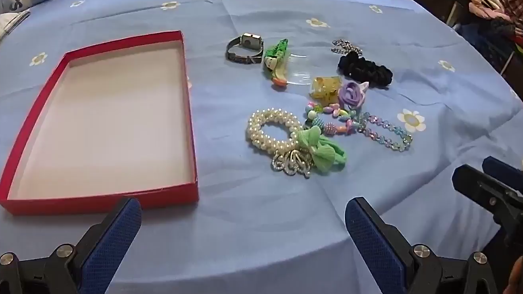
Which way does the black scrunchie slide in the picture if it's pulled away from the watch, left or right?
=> right
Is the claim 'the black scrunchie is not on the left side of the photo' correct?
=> yes
